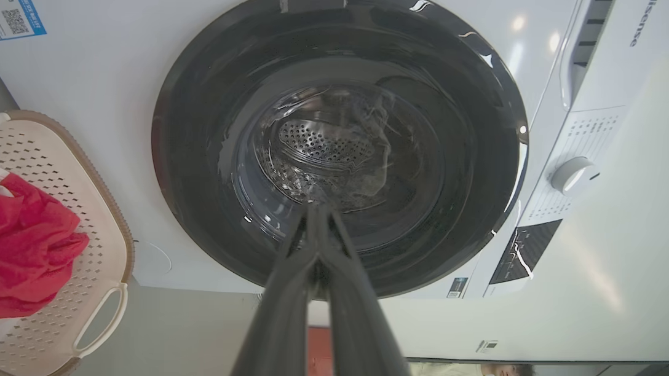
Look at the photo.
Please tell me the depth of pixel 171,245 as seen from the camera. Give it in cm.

around 56.2 centimetres

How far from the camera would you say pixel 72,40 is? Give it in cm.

around 34.7 centimetres

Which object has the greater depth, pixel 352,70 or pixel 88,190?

pixel 88,190

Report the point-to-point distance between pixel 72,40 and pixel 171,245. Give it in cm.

around 36.2 centimetres

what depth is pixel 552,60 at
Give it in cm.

around 35.7 centimetres

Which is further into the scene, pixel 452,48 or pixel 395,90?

pixel 395,90

